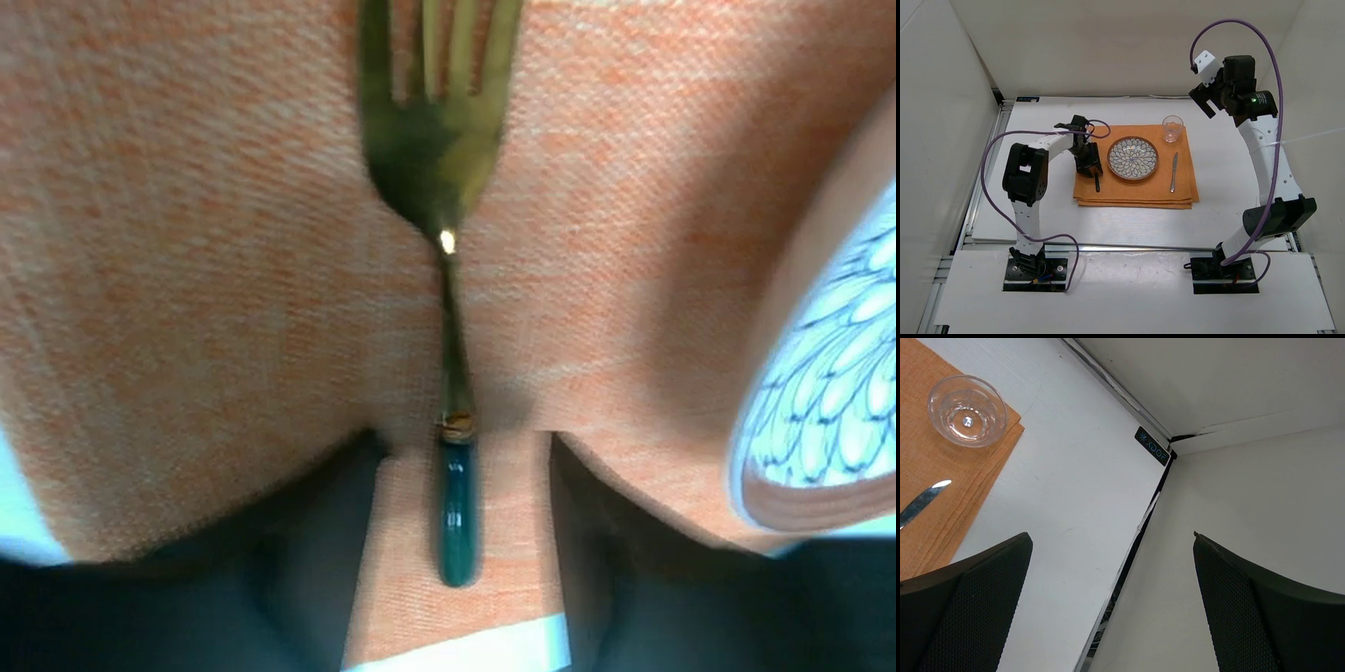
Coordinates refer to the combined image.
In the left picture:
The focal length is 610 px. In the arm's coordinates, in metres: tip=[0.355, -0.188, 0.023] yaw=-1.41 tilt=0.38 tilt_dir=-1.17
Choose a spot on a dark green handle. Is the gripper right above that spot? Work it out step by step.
Dark green handle: pixel (458, 516)
Where the gripper would land: (458, 442)
Offset right in the picture ≈ -0.003 m
Offset up in the picture ≈ -0.024 m
Picture right, in the arm's axes = (cos(yaw), sin(yaw)) = (cos(-1.41), sin(-1.41)) = (0.160, -0.987)
Picture up, in the arm's axes = (-sin(yaw), cos(yaw)) = (0.987, 0.160)
Move = offset right × picture right + offset up × picture up = -0.003 × (0.160, -0.987) + (-0.024) × (0.987, 0.160) = (-0.024, -0.001) m
Target = tip + move = (0.355, -0.188) + (-0.024, -0.001) = (0.331, -0.189) m
Distance to move = √((-0.024)² + (-0.001)²) = 0.024 m
Lined up (within 0.02 m)? 0.024 ≥ 0.02, so no
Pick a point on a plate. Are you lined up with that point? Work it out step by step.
Plate: pixel (876, 370)
Where the gripper would land: (458, 442)
Offset right in the picture ≈ 0.138 m
Offset up in the picture ≈ -0.016 m (as if seen from straight overhead; perspective puts the point's pixel above the landing spot)
Picture right, in the arm's axes = (cos(yaw), sin(yaw)) = (cos(-1.41), sin(-1.41)) = (0.160, -0.987)
Picture up, in the arm's axes = (-sin(yaw), cos(yaw)) = (0.987, 0.160)
Move = offset right × picture right + offset up × picture up = 0.138 × (0.160, -0.987) + (-0.016) × (0.987, 0.160) = (0.006, -0.139) m
Target = tip + move = (0.355, -0.188) + (0.006, -0.139) = (0.361, -0.327) m
Distance to move = √(0.006² + (-0.139)²) = 0.139 m
Lined up (within 0.02 m)? 0.139 ≥ 0.02, so no
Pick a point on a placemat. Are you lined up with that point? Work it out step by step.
Placemat: pixel (232, 232)
Where the gripper would land: (458, 442)
Offset right in the picture ≈ -0.034 m
Offset up in the picture ≈ 0.068 m
Picture right, in the arm's axes = (cos(yaw), sin(yaw)) = (cos(-1.41), sin(-1.41)) = (0.160, -0.987)
Picture up, in the arm's axes = (-sin(yaw), cos(yaw)) = (0.987, 0.160)
Move = offset right × picture right + offset up × picture up = -0.034 × (0.160, -0.987) + 0.068 × (0.987, 0.160) = (0.062, 0.044) m
Target = tip + move = (0.355, -0.188) + (0.062, 0.044) = (0.417, -0.144) m
Distance to move = √(0.062² + 0.044²) = 0.076 m
Lined up (within 0.02 m)? 0.076 ≥ 0.02, so no
